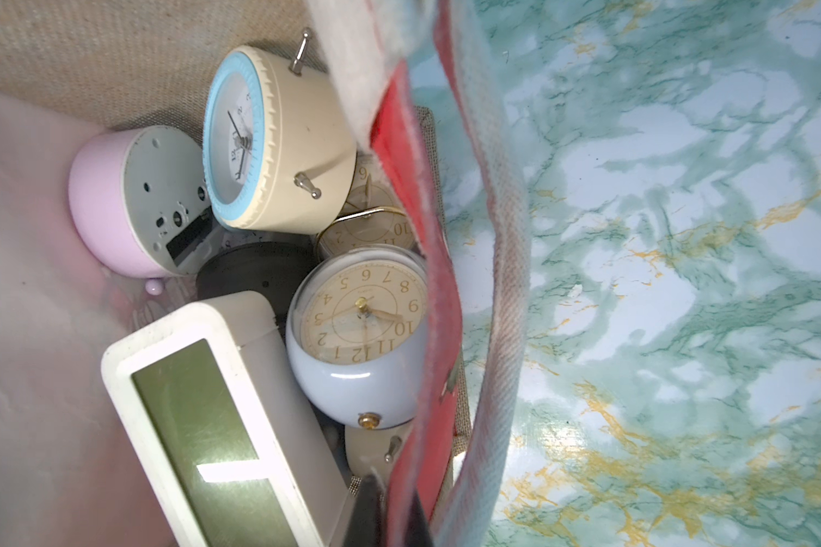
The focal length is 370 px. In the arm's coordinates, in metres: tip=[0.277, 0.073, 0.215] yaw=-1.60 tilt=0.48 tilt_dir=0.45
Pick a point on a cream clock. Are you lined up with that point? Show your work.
Cream clock: at (280, 138)
Spot straight below the gripper: (402, 404)
Gap right in the picture ≈ -0.055 m
Gap up in the picture ≈ 0.111 m
Picture right, in the arm's axes = (cos(yaw), sin(yaw)) = (cos(-1.60), sin(-1.60)) = (-0.029, -1.000)
Picture up, in the arm's axes = (-sin(yaw), cos(yaw)) = (1.000, -0.029)
Move = gap right * picture right + gap up * picture up = -0.055 * (-0.029, -1.000) + 0.111 * (1.000, -0.029) = (0.113, 0.052) m
Target = tip + move = (0.277, 0.073) + (0.113, 0.052) = (0.390, 0.125) m
Distance to move = sqrt(0.113^2 + 0.052^2) = 0.124 m
Lined up (within 0.02 m)? 0.124 >= 0.02, so no
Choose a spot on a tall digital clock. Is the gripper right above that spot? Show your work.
Tall digital clock: at (217, 466)
Spot straight below the gripper: (402, 404)
Gap right in the picture ≈ -0.079 m
Gap up in the picture ≈ -0.025 m
Picture right, in the arm's axes = (cos(yaw), sin(yaw)) = (cos(-1.60), sin(-1.60)) = (-0.029, -1.000)
Picture up, in the arm's axes = (-sin(yaw), cos(yaw)) = (1.000, -0.029)
Move = gap right * picture right + gap up * picture up = -0.079 * (-0.029, -1.000) + (-0.025) * (1.000, -0.029) = (-0.023, 0.080) m
Target = tip + move = (0.277, 0.073) + (-0.023, 0.080) = (0.254, 0.153) m
Distance to move = sqrt((-0.023)^2 + 0.080^2) = 0.083 m
Lined up (within 0.02 m)? 0.083 >= 0.02, so no
